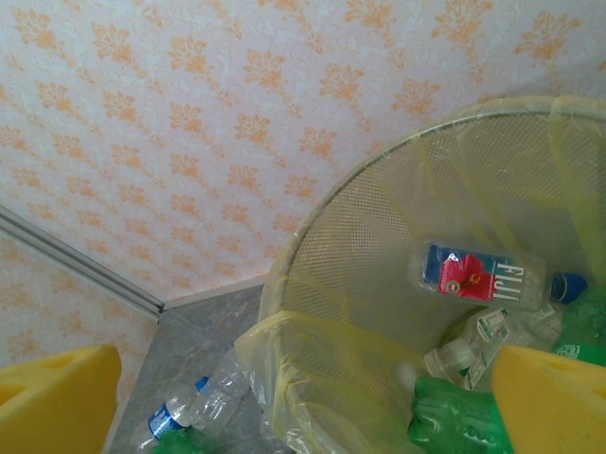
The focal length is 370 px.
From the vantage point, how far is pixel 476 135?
29.2cm

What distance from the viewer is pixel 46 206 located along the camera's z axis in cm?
71.7

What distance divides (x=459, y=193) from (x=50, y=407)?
12.98 inches

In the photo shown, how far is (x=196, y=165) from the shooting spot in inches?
23.17

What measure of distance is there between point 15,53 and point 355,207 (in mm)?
488

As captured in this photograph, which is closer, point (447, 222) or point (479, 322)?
point (447, 222)

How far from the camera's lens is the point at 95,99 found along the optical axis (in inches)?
20.27

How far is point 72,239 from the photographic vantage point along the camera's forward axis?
79.5cm

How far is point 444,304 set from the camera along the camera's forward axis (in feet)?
1.428

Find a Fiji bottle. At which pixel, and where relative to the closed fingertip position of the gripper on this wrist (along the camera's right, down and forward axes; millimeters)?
[478,277], offset (159, 15, 248)

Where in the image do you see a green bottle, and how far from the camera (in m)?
[454, 421], 0.289 m

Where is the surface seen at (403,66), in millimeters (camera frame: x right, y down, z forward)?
(113, -183, 428)

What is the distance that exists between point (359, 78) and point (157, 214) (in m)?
0.452

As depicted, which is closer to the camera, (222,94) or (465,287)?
(465,287)

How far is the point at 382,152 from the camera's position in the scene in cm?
32.4

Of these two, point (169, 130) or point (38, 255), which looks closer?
point (169, 130)

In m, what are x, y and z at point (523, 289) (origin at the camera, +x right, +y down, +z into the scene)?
(0.200, 0.061, 0.339)

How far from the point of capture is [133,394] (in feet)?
2.550

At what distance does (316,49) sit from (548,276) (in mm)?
346

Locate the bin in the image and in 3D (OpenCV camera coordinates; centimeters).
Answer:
(369,255), at (6.0, 3.1, 35.6)
